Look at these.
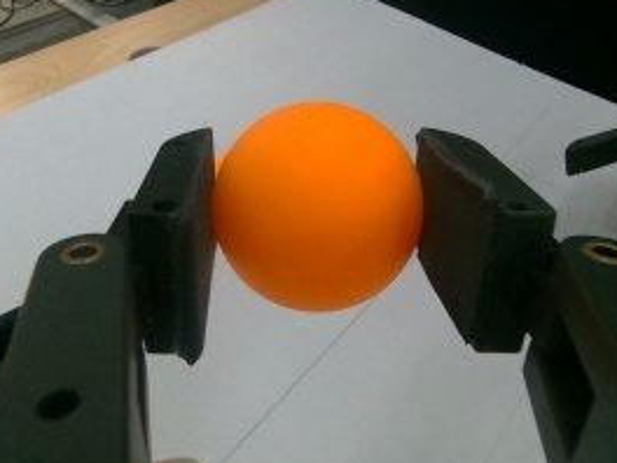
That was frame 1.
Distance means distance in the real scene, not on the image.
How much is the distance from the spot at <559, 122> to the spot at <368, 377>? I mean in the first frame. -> about 31.5 centimetres
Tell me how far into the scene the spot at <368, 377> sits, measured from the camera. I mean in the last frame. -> about 27.1 centimetres
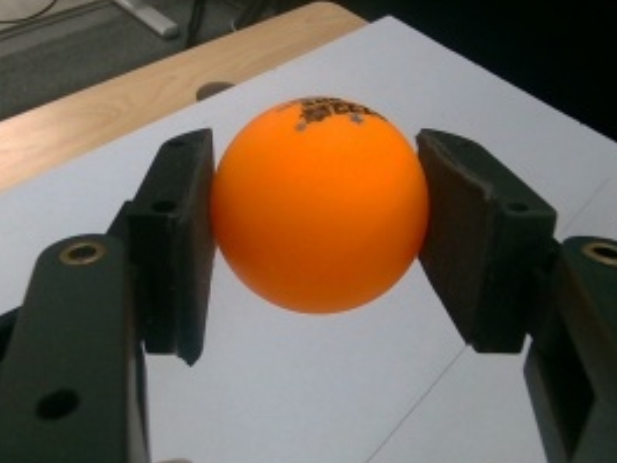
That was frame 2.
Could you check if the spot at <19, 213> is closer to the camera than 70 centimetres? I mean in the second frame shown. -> yes
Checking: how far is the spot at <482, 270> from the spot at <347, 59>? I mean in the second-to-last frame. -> about 43.3 centimetres
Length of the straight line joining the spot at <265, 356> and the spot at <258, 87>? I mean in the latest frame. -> about 27.3 centimetres
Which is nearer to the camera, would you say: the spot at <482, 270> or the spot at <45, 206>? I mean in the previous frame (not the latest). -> the spot at <482, 270>
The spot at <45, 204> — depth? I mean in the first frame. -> about 31.9 centimetres
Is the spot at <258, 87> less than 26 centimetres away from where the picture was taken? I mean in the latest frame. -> no
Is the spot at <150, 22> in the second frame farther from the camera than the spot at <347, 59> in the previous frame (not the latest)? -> yes
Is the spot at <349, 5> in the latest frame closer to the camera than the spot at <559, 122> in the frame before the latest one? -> no
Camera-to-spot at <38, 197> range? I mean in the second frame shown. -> about 36.0 centimetres
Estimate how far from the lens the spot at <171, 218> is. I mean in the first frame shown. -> about 7.7 centimetres
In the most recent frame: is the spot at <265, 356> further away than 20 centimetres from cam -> yes
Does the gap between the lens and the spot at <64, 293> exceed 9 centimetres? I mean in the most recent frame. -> no
